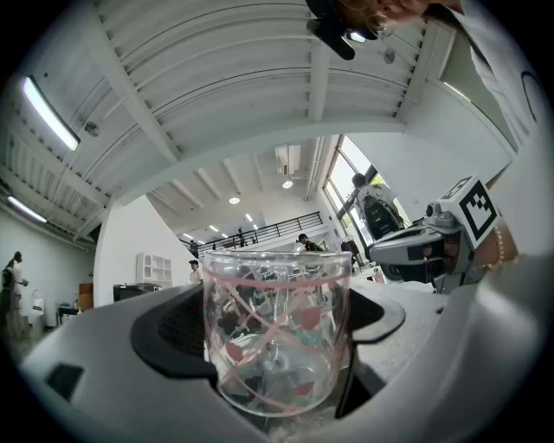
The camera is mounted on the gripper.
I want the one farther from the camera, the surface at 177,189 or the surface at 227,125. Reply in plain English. Checking the surface at 177,189 against the surface at 227,125, the farther from the camera turns out to be the surface at 177,189.
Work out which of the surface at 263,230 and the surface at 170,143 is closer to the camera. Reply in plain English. Between the surface at 170,143 and the surface at 263,230, the nearer to the camera turns out to be the surface at 170,143.
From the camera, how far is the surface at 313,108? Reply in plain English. From the viewpoint of this photo, the surface at 313,108 is 4ft away.
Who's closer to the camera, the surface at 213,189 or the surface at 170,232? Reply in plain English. Of the surface at 213,189 and the surface at 170,232, the shallower in depth is the surface at 170,232.
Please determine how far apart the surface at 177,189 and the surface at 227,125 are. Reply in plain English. distance from the surface at 177,189 to the surface at 227,125 is roughly 21ft
